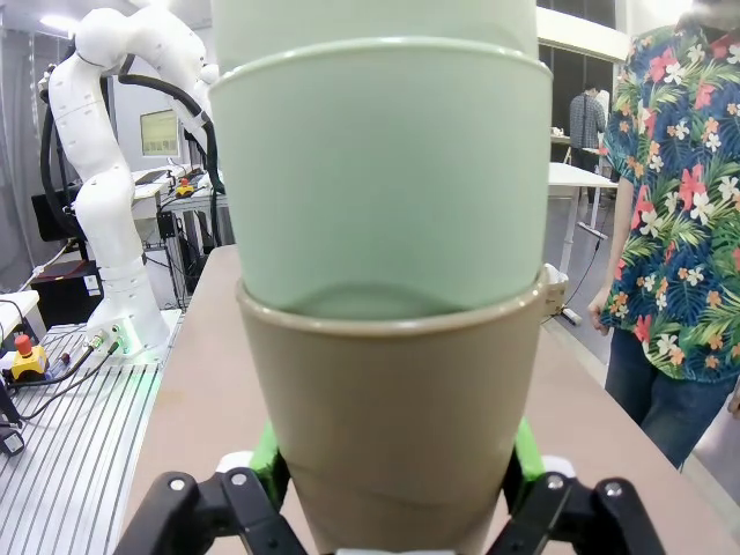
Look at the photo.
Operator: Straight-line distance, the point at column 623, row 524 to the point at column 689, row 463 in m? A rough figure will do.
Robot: 1.93 m.
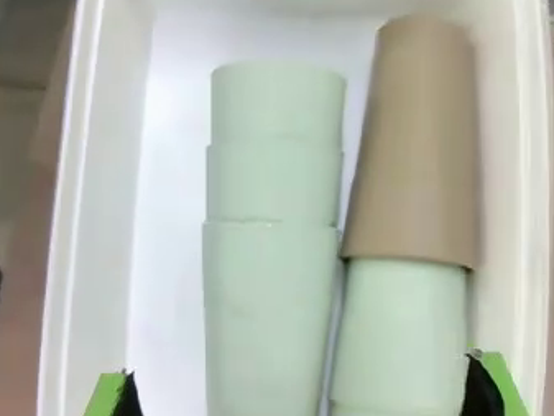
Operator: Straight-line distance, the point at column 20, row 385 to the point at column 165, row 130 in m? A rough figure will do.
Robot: 0.31 m.
